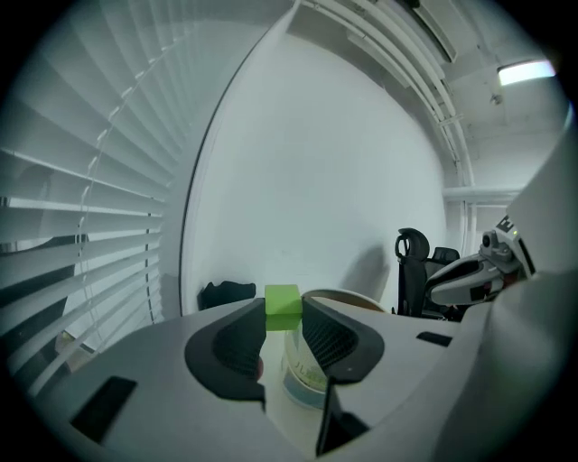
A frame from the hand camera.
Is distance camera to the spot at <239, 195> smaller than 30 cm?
No.

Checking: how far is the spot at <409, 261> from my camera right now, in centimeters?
I'd say 53.5 cm.

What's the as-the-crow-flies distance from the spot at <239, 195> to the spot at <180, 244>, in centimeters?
Looks like 35.2 cm.

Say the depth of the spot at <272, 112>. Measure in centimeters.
I'd estimate 53.2 cm.

